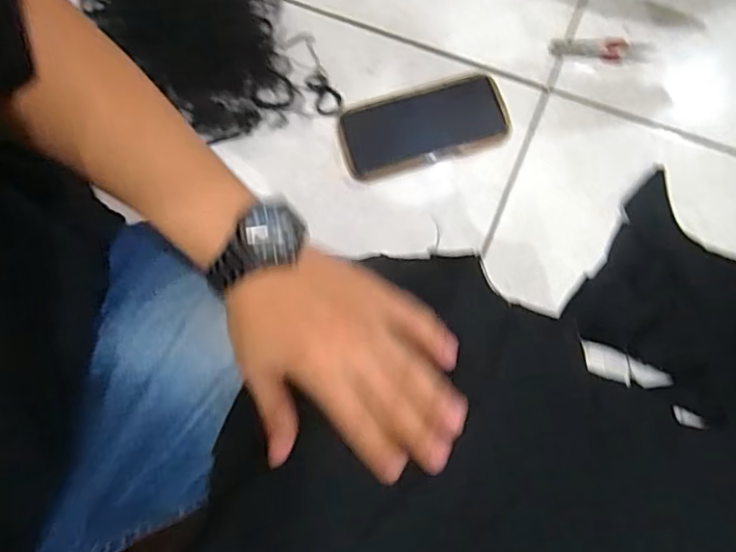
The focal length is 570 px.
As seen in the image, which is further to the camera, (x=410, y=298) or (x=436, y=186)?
(x=436, y=186)

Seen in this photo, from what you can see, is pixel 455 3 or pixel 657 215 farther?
pixel 455 3

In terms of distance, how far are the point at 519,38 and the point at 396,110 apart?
0.514 ft

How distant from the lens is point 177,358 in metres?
0.393

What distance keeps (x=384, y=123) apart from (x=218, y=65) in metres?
0.190

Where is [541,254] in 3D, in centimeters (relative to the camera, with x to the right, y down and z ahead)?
(17.0, -2.1, 53.8)

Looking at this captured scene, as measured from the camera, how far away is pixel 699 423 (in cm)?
47.2

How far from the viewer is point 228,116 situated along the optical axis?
60.8 cm

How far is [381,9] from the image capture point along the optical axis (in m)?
0.622

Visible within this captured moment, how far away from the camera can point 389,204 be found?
57.2cm

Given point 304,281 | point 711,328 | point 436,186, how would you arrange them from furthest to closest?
point 436,186, point 711,328, point 304,281

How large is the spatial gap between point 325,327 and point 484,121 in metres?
0.327

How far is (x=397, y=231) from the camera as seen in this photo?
56.7 cm

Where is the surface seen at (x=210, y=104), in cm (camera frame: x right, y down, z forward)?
(-16.4, -18.2, 61.2)

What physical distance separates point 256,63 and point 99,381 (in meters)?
0.371

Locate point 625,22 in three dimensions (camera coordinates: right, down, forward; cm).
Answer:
(28.2, -27.8, 59.0)

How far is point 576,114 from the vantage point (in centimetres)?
57.1

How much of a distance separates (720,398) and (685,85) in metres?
0.323

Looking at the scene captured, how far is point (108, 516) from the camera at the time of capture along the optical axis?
0.374 meters

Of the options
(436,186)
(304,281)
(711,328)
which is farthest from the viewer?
(436,186)

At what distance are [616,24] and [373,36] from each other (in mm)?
265

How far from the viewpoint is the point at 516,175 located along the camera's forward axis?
559 mm

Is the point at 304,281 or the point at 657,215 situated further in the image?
the point at 657,215
